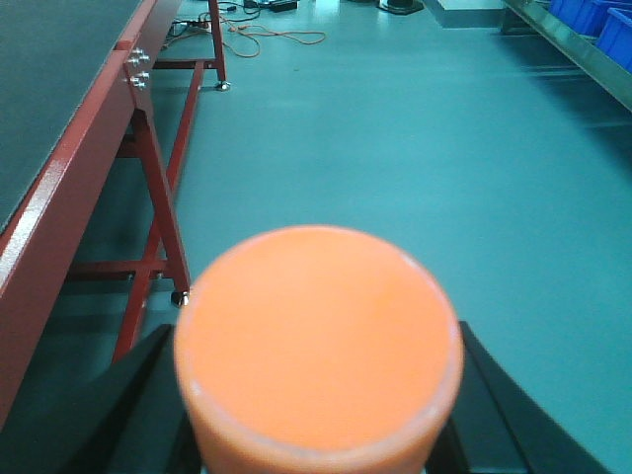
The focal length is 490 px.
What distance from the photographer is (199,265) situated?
153.4cm

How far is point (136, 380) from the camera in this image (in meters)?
0.096

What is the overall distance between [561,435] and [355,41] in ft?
9.512

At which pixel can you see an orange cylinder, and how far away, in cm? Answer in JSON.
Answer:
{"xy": [318, 330], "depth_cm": 8.8}

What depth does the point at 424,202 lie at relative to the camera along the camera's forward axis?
5.787 feet

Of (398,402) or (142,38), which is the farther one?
(142,38)

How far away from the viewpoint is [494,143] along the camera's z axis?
6.690ft

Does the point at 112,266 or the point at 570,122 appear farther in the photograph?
the point at 570,122

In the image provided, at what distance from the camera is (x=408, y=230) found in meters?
1.659

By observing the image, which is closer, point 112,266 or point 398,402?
point 398,402

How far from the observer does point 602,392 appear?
123.8 centimetres

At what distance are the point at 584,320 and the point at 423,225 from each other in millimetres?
548

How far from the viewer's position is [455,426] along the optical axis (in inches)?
3.22

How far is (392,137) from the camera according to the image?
2.075 m

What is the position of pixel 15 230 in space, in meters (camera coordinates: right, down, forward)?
(-0.324, 0.017, 0.549)

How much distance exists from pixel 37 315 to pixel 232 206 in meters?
1.239

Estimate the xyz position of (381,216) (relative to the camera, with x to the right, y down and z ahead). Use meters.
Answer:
(0.271, 0.005, 1.709)

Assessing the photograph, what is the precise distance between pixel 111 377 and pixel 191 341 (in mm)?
22
